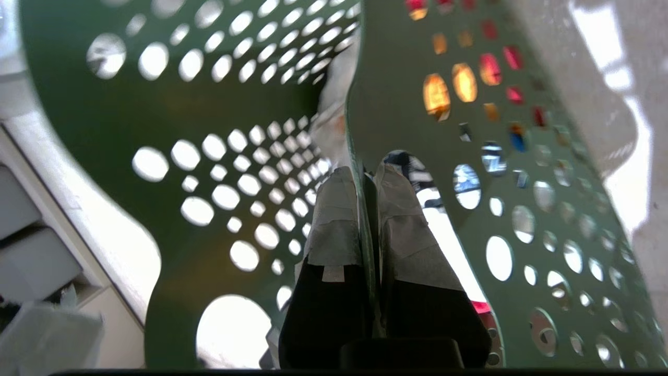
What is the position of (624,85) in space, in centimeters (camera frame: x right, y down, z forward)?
(28.4, -9.9, 32.6)

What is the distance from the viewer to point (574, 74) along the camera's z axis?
0.341 m

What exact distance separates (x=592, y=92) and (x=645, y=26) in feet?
0.209

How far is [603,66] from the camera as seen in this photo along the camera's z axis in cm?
32.8

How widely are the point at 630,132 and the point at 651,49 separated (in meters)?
0.078

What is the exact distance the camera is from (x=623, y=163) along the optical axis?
34.9 cm

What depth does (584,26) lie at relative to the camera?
12.68 inches

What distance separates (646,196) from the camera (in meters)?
0.352

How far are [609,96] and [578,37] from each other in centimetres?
6.7

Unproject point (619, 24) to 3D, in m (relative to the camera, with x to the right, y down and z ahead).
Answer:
(0.264, -0.150, 0.309)

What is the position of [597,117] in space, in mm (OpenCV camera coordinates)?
(272, -71, 344)

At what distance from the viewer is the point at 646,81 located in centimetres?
31.6

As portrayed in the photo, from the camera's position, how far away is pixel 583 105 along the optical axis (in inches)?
13.61

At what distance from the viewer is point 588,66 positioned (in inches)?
13.14

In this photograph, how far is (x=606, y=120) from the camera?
0.342 metres
